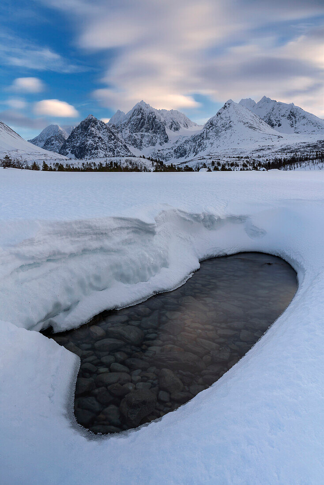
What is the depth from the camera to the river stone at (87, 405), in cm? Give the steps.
Edges: (75, 400), (102, 408)
Real span across the view ≈ 29.4 cm
Span in pixels = √((102 - 75)² + (408 - 400)²) = 28 px
Focal length ≈ 280 px
Distance = focal length × real span / span in pixels = 280 × 29.4 / 28 = 294.0 cm
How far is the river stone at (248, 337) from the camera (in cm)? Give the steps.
Edges: (239, 336), (255, 336)
Real span across the view ≈ 22.7 cm
Span in pixels = 255 - 239 = 16 px
Distance = focal length × real span / span in pixels = 280 × 22.7 / 16 = 397.2 cm
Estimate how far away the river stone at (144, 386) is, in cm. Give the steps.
Edges: (135, 385), (151, 386)
Real span across the view ≈ 18.0 cm
Span in pixels = √((151 - 135)² + (386 - 385)²) = 16 px
Distance = focal length × real span / span in pixels = 280 × 18.0 / 16 = 315.0 cm
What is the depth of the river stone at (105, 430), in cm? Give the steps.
Edges: (89, 429), (121, 429)
Real span across the view ≈ 30.1 cm
Span in pixels = 121 - 89 = 32 px
Distance = focal length × real span / span in pixels = 280 × 30.1 / 32 = 263.4 cm
